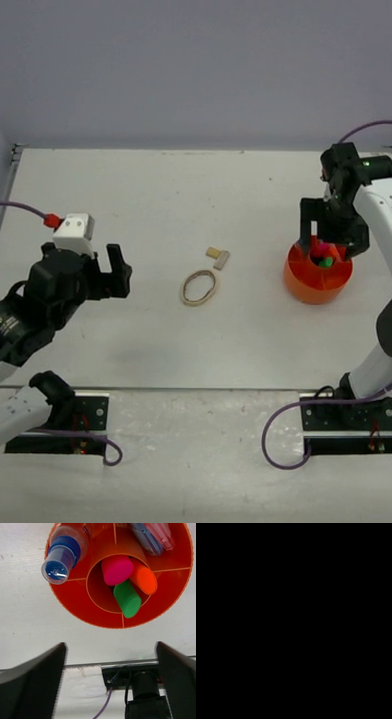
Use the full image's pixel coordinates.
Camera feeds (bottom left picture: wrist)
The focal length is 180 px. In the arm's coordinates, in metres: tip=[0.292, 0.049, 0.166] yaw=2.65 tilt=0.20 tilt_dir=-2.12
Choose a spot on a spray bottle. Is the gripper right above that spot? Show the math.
Spray bottle: at (62, 553)
Going straight down, the gripper lands at: (111, 608)
Error right in the image ≈ -0.033 m
Error up in the image ≈ 0.068 m
Image right, in the arm's axes = (cos(yaw), sin(yaw)) = (cos(2.65), sin(2.65)) = (-0.882, 0.472)
Image up, in the arm's axes = (-sin(yaw), cos(yaw)) = (-0.472, -0.882)
Move = error right * image right + error up * image up = -0.033 * (-0.882, 0.472) + 0.068 * (-0.472, -0.882) = (-0.003, -0.076) m
Target = tip + move = (0.292, 0.049) + (-0.003, -0.076) = (0.289, -0.027) m
Length of the move = sqrt((-0.003)^2 + (-0.076)^2) = 0.076 m
Lined up (within 0.02 m)? 0.076 >= 0.02, so no
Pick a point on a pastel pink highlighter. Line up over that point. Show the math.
Pastel pink highlighter: at (159, 530)
Going straight down, the gripper lands at: (111, 608)
Error right in the image ≈ 0.043 m
Error up in the image ≈ 0.070 m
Image right, in the arm's axes = (cos(yaw), sin(yaw)) = (cos(2.65), sin(2.65)) = (-0.882, 0.472)
Image up, in the arm's axes = (-sin(yaw), cos(yaw)) = (-0.472, -0.882)
Move = error right * image right + error up * image up = 0.043 * (-0.882, 0.472) + 0.070 * (-0.472, -0.882) = (-0.071, -0.041) m
Target = tip + move = (0.292, 0.049) + (-0.071, -0.041) = (0.221, 0.008) m
Length of the move = sqrt((-0.071)^2 + (-0.041)^2) = 0.082 m
Lined up before the move (within 0.02 m)? 0.082 >= 0.02, so no
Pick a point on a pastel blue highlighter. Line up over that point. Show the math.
Pastel blue highlighter: at (138, 528)
Going straight down, the gripper lands at: (111, 608)
Error right in the image ≈ 0.027 m
Error up in the image ≈ 0.070 m
Image right, in the arm's axes = (cos(yaw), sin(yaw)) = (cos(2.65), sin(2.65)) = (-0.882, 0.472)
Image up, in the arm's axes = (-sin(yaw), cos(yaw)) = (-0.472, -0.882)
Move = error right * image right + error up * image up = 0.027 * (-0.882, 0.472) + 0.070 * (-0.472, -0.882) = (-0.057, -0.049) m
Target = tip + move = (0.292, 0.049) + (-0.057, -0.049) = (0.235, 0.000) m
Length of the move = sqrt((-0.057)^2 + (-0.049)^2) = 0.075 m
Lined up before the move (within 0.02 m)? 0.075 >= 0.02, so no
